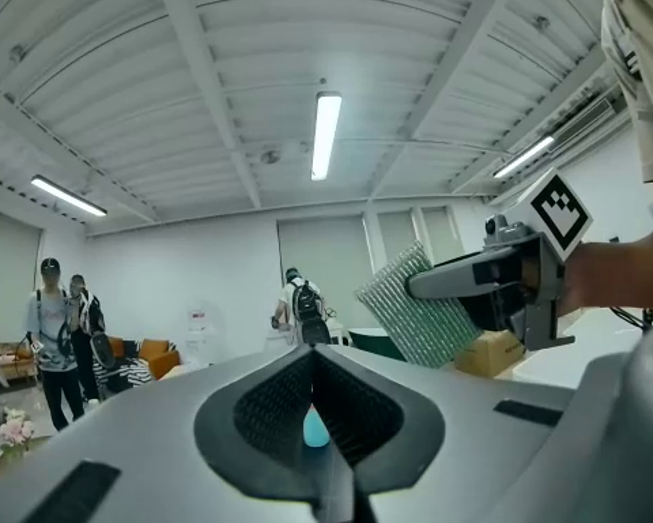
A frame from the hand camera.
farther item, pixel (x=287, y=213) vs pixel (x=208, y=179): Pixel (x=287, y=213)
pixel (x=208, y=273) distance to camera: 308 cm
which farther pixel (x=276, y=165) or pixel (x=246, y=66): Pixel (x=276, y=165)
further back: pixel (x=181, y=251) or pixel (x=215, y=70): Pixel (x=181, y=251)
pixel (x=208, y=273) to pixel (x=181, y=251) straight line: 67 cm
